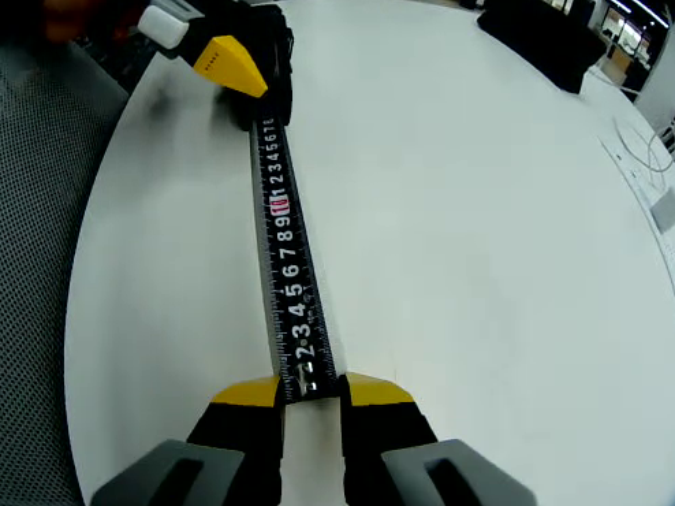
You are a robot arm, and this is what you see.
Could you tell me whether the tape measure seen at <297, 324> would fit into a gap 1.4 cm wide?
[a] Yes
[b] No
b
